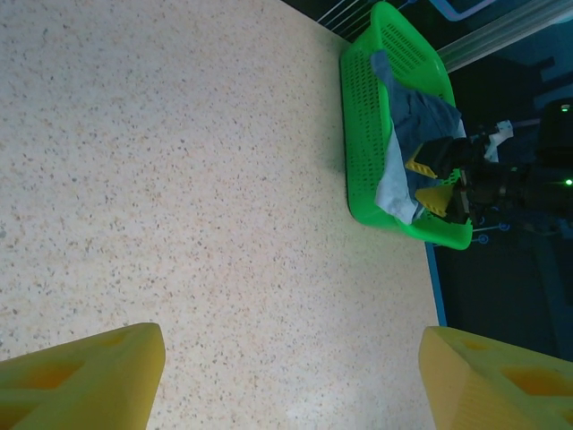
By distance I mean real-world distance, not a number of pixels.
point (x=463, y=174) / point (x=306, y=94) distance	10 in.
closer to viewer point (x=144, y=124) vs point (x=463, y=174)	Point (x=144, y=124).
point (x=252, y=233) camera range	15 in.
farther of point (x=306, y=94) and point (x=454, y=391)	Point (x=306, y=94).
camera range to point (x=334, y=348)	18 in.
